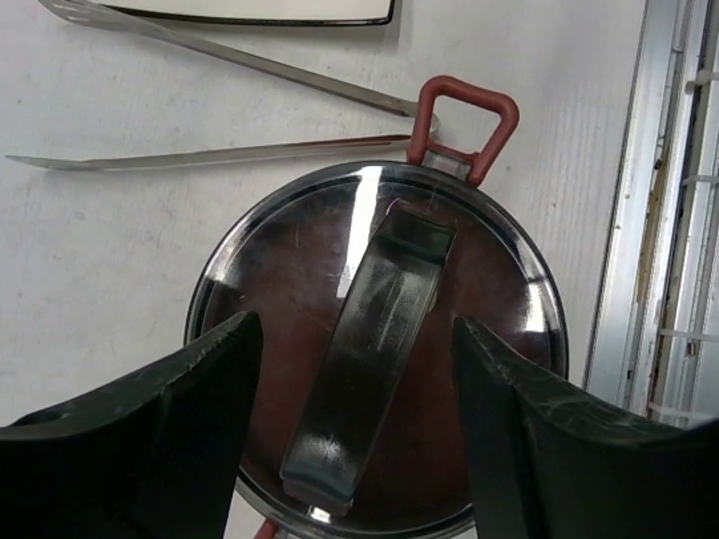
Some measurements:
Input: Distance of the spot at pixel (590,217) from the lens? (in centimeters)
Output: The camera sees the spot at pixel (590,217) at a depth of 33 centimeters.
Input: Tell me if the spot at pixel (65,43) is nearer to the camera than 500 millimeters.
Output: yes
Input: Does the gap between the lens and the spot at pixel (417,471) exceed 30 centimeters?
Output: no
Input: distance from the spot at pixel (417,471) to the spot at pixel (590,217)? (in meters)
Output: The 3D distance between the spot at pixel (417,471) and the spot at pixel (590,217) comes to 0.22 meters.
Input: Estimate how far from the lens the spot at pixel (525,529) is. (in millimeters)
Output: The distance from the camera to the spot at pixel (525,529) is 74 millimeters.
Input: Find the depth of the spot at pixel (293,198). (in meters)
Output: From the viewpoint of this photo, the spot at pixel (293,198) is 0.20 meters away.
